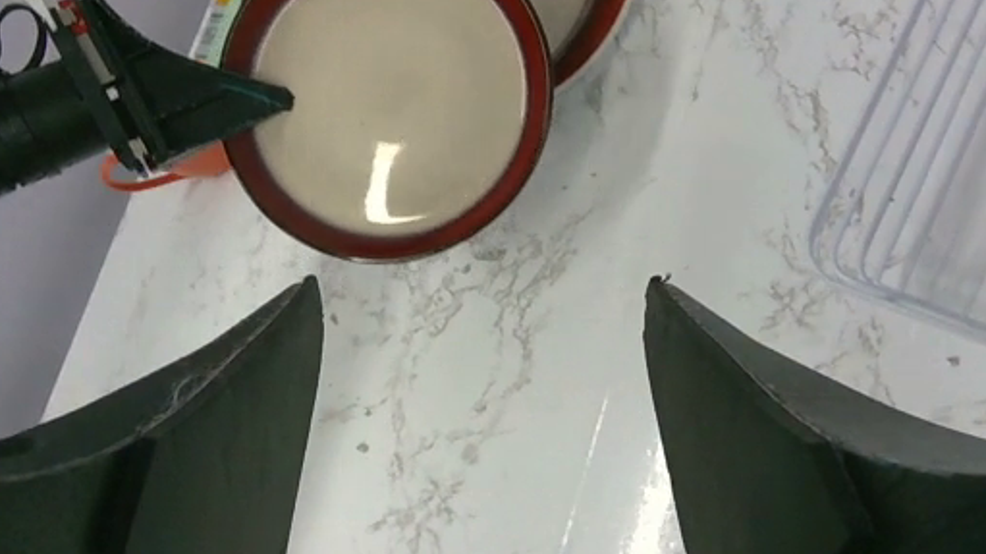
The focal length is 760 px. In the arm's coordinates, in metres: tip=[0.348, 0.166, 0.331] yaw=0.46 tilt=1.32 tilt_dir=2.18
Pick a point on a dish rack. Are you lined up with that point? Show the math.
Dish rack: at (965, 213)
Spot straight below the gripper: (798, 438)
Offset right in the image ≈ 0.101 m
Offset up in the image ≈ 0.104 m
Image right, in the arm's axes = (cos(yaw), sin(yaw)) = (cos(0.46), sin(0.46)) = (0.896, 0.444)
Image up, in the arm's axes = (-sin(yaw), cos(yaw)) = (-0.444, 0.896)
Move = offset right × image right + offset up × image up = 0.101 × (0.896, 0.444) + 0.104 × (-0.444, 0.896) = (0.044, 0.138) m
Goal = tip + move = (0.348, 0.166) + (0.044, 0.138) = (0.392, 0.304) m
Distance to move = √(0.044² + 0.138²) = 0.145 m
Lined up (within 0.02 m)? 0.145 ≥ 0.02, so no
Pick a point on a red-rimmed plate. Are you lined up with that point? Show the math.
Red-rimmed plate: at (408, 49)
Spot straight below the gripper: (798, 438)
Offset right in the image ≈ -0.171 m
Offset up in the image ≈ 0.232 m
Image right, in the arm's axes = (cos(yaw), sin(yaw)) = (cos(0.46), sin(0.46)) = (0.896, 0.444)
Image up, in the arm's axes = (-sin(yaw), cos(yaw)) = (-0.444, 0.896)
Move = offset right × image right + offset up × image up = -0.171 × (0.896, 0.444) + 0.232 × (-0.444, 0.896) = (-0.256, 0.132) m
Goal = tip + move = (0.348, 0.166) + (-0.256, 0.132) = (0.092, 0.298) m
Distance to move = √((-0.256)² + 0.132²) = 0.288 m
Lined up (within 0.02 m)? 0.288 ≥ 0.02, so no
